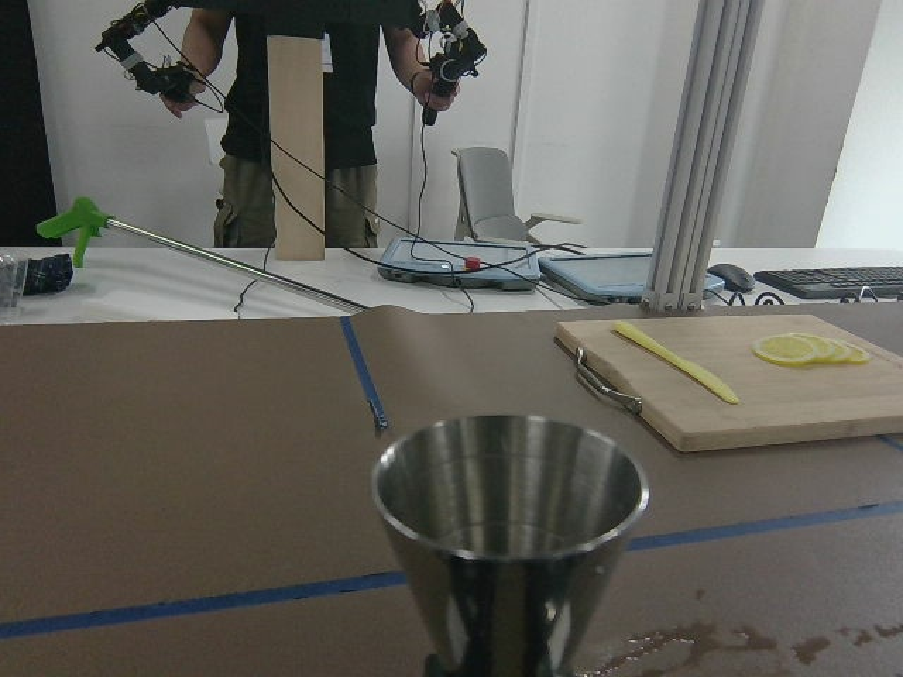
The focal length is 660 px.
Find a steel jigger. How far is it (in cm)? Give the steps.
Location: (511, 564)
Edges: (391, 545), (624, 545)
Size in the image = 624 − 391 = 233 px
Actual size ≈ 6.1 cm
Depth = focal length × actual size ÷ size in the image = 660 × 6.1 ÷ 233 = 17.3 cm
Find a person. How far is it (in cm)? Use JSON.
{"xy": [359, 85], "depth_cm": 161.6}
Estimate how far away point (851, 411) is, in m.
0.539
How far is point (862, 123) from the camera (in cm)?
225.0
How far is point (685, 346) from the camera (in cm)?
64.6
